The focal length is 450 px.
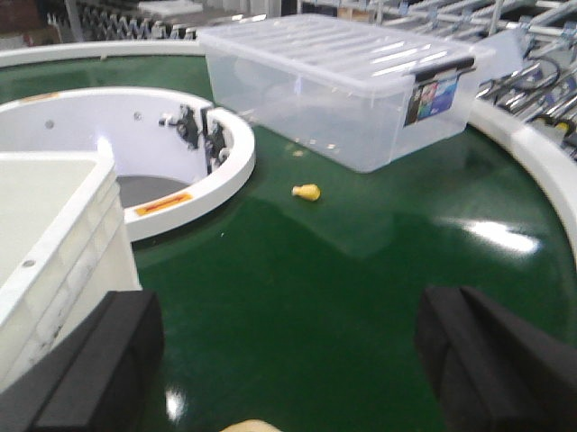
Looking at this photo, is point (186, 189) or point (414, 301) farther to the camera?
point (186, 189)

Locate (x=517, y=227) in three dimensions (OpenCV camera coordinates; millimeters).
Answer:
(337, 38, 664)

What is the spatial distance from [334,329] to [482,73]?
64.5 centimetres

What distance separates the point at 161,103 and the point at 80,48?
66.6cm

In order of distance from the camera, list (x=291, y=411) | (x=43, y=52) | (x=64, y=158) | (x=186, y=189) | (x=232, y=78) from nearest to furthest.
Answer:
(x=64, y=158), (x=291, y=411), (x=186, y=189), (x=232, y=78), (x=43, y=52)

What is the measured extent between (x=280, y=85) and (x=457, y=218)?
0.429 meters

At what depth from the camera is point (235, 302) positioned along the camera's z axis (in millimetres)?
537

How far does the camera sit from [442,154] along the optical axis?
2.873 ft

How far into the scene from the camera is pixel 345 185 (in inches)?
30.49

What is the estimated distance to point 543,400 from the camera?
8.7 cm

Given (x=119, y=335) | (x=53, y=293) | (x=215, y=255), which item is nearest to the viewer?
(x=119, y=335)

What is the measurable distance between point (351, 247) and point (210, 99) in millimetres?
707

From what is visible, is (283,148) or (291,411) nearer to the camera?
(291,411)

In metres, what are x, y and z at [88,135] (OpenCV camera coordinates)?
(-0.494, -0.164, 1.114)

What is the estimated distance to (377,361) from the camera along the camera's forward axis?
0.461 metres

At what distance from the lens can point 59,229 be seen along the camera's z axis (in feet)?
0.942

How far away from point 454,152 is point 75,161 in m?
0.720

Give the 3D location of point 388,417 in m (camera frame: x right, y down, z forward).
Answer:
(0.091, 0.197, 0.409)

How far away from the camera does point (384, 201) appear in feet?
2.394

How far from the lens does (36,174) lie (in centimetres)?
36.7

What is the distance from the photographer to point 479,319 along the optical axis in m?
0.112

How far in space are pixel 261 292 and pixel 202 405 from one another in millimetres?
159

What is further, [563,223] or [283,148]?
[283,148]
